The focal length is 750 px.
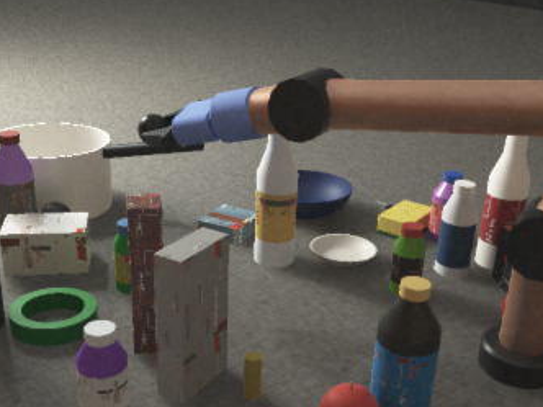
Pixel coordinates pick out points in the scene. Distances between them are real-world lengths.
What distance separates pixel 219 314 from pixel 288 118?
0.239 m

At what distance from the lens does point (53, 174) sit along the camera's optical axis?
119.6cm

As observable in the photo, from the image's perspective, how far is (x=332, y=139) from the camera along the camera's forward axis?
1.758 metres

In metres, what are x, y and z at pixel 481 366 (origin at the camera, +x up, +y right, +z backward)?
(-0.195, 0.251, -0.871)

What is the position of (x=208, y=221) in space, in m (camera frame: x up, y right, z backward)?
(-0.029, -0.100, -1.199)

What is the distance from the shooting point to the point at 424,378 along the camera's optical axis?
732mm

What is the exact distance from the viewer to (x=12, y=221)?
3.525 feet

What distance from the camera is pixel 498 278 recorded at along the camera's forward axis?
1092 mm

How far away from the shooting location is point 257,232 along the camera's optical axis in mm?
1110

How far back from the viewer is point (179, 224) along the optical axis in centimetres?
125.1

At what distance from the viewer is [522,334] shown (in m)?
0.837

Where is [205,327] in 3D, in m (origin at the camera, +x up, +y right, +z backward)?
(-0.134, -0.071, -0.798)

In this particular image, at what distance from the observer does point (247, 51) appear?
2764 millimetres
